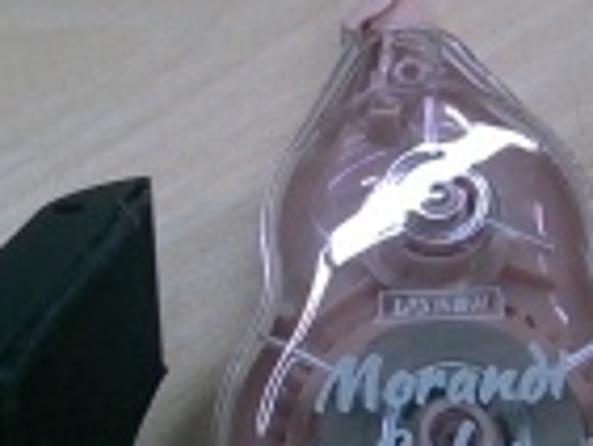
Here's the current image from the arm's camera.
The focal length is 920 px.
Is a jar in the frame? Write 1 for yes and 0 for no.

0

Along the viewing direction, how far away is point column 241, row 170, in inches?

5.1 inches

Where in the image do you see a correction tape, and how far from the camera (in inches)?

column 456, row 418, 3.7 inches

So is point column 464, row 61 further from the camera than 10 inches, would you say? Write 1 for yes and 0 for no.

0

